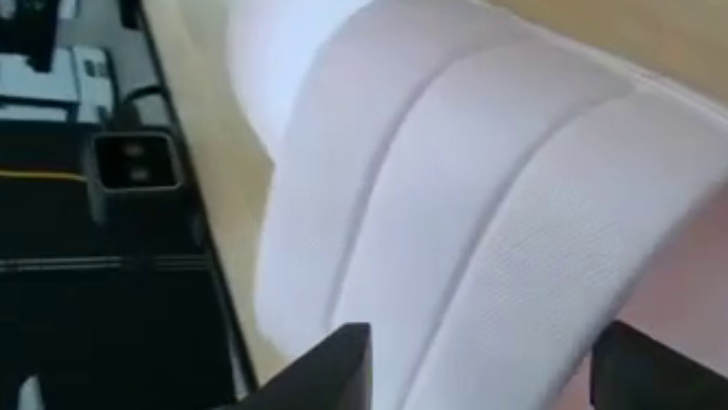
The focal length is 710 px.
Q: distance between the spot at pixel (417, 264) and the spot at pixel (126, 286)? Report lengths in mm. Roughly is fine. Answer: About 2426 mm apart.
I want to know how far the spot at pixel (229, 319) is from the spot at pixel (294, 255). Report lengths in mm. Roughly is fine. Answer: roughly 224 mm
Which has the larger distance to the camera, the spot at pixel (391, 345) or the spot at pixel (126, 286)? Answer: The spot at pixel (126, 286) is the farther one.
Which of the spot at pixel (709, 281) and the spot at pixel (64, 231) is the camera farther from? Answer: The spot at pixel (64, 231) is farther.
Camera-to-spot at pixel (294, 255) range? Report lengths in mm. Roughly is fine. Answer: It's roughly 148 mm from the lens.
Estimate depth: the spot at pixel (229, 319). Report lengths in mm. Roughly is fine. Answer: Approximately 361 mm.
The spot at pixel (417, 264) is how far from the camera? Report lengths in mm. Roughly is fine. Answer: Roughly 122 mm from the viewpoint.
